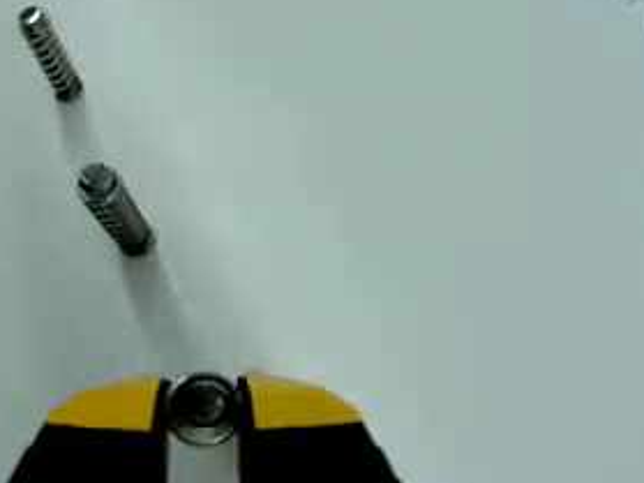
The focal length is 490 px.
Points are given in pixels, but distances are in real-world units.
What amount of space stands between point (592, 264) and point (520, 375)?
0.065 meters

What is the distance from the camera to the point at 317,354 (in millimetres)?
188

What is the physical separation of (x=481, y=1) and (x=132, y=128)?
0.725 feet

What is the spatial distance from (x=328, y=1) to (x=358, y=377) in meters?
0.201

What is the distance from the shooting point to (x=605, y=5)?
0.280m

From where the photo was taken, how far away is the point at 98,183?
142 mm

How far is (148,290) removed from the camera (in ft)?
0.621

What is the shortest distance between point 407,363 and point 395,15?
18.7 cm

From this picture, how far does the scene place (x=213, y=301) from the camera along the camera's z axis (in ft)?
0.625

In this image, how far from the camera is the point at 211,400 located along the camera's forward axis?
0.368 ft

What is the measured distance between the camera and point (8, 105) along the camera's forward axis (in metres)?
0.214

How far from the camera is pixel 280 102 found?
0.227m

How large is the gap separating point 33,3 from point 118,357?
233mm

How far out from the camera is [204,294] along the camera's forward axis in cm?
19.1

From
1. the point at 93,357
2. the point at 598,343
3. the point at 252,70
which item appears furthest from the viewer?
the point at 252,70

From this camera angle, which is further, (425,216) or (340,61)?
(340,61)

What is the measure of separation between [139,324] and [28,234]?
0.069m

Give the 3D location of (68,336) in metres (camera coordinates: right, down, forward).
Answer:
(-0.101, 0.043, 0.178)

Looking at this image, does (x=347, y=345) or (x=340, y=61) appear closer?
(x=347, y=345)

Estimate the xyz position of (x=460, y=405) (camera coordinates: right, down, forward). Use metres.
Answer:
(0.058, 0.067, 0.185)

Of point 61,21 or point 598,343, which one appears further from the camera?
point 61,21

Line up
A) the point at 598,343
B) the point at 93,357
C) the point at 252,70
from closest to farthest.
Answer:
the point at 93,357, the point at 598,343, the point at 252,70

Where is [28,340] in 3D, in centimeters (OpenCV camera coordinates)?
(-11.9, 4.7, 17.5)
